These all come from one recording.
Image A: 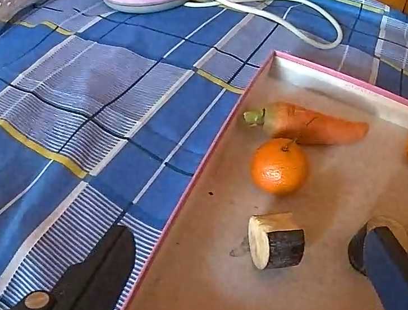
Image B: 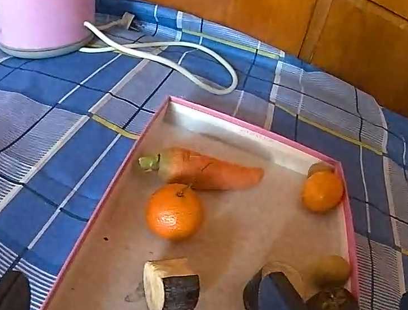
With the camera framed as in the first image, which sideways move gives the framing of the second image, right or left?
right
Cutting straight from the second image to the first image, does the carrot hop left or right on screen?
right
